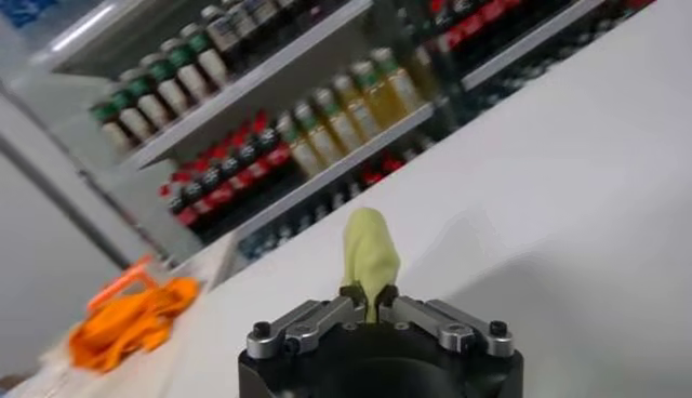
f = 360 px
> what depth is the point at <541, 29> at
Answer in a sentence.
The point at <541, 29> sits 101.7 centimeters from the camera.
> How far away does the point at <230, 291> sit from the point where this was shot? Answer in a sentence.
The picture puts the point at <230, 291> at a depth of 60.6 centimeters.
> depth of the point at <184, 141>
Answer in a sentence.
From the lens, the point at <184, 141> is about 136.3 centimeters away.
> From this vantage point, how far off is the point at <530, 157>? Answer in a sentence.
The point at <530, 157> lies at roughly 42.6 centimeters from the camera.
